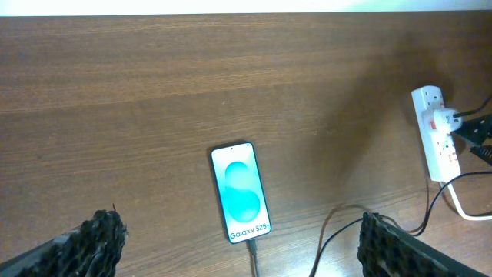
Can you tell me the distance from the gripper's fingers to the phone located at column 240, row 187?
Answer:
32.8cm.
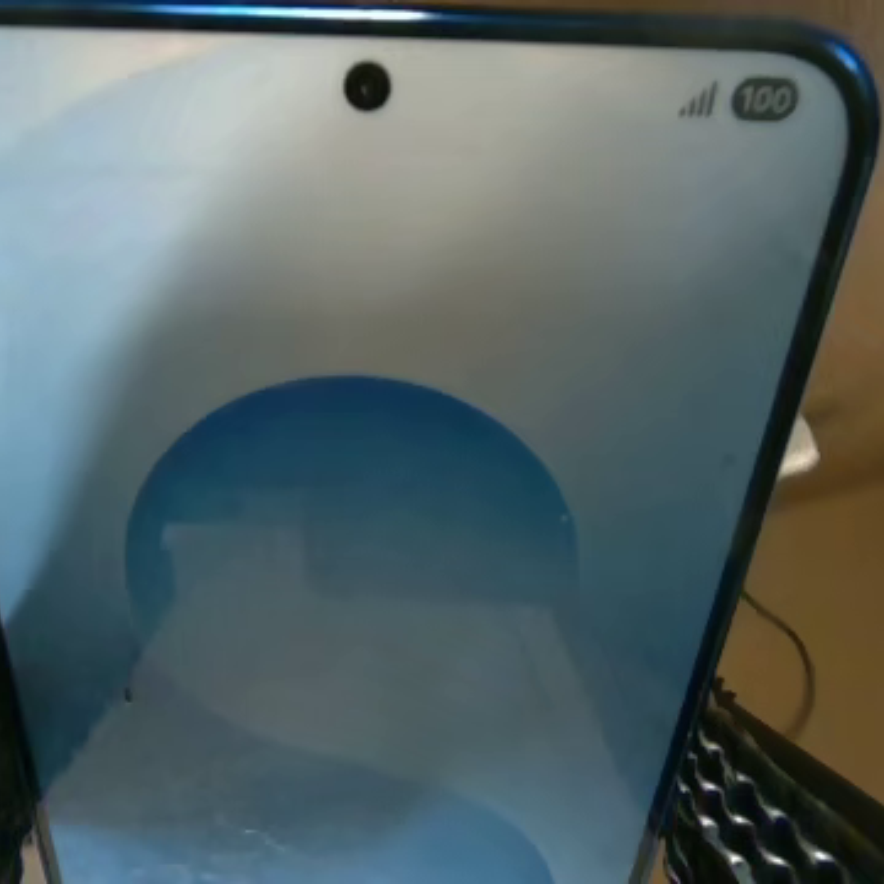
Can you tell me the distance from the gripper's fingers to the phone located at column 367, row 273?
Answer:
5.6cm.
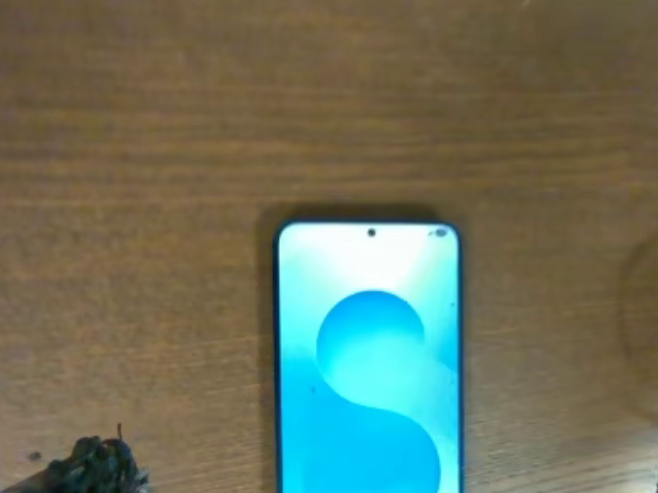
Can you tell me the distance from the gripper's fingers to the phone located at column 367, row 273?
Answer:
13.0cm.
